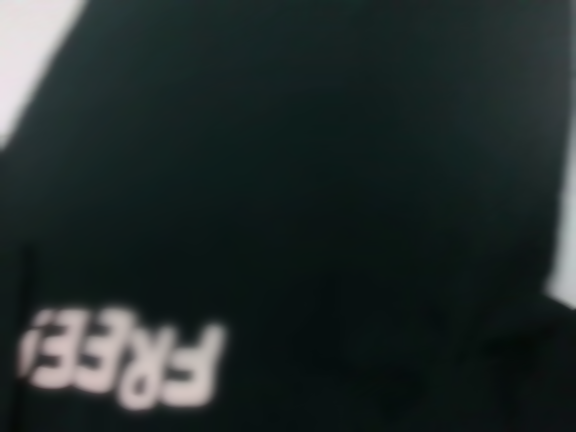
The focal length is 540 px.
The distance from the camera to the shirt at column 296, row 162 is 0.363 m.
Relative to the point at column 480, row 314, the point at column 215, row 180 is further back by 0.135 m.
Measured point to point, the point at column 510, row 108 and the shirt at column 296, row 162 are 0.134 m apart.
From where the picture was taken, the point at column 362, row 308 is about 0.287 m away.
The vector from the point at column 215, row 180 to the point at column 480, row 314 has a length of 0.209 m.
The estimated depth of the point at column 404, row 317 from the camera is 0.273 m.
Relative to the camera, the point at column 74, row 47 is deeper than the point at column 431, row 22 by 0.237 m.
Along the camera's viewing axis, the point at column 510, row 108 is 0.306 m out.
